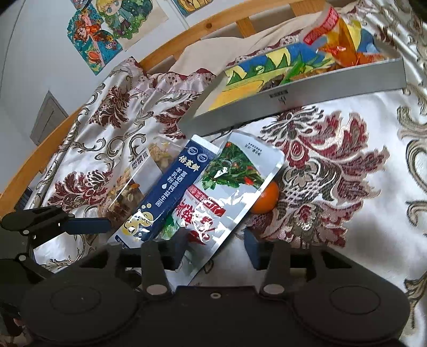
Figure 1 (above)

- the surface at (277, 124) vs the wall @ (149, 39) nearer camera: The surface at (277, 124).
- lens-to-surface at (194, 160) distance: 23 cm.
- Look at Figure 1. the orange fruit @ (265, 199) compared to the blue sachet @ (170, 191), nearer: The orange fruit.
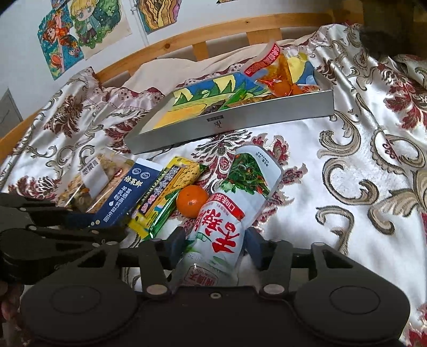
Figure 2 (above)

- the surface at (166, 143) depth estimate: 32 cm.
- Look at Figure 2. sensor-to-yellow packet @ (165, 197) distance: 21 cm.
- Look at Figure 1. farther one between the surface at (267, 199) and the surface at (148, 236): The surface at (148, 236).
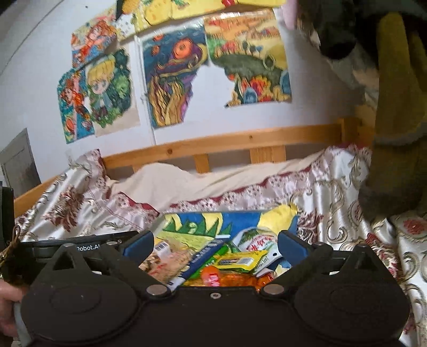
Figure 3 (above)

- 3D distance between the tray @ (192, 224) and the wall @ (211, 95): 44 cm.
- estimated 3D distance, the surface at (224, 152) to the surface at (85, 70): 77 cm.
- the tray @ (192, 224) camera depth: 51 cm.
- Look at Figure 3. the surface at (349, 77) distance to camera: 36 cm.
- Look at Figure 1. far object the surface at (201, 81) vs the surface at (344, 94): The surface at (201, 81).
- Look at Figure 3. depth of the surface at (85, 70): 67 cm.
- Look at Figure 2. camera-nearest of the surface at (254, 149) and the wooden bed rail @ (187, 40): The surface at (254, 149).
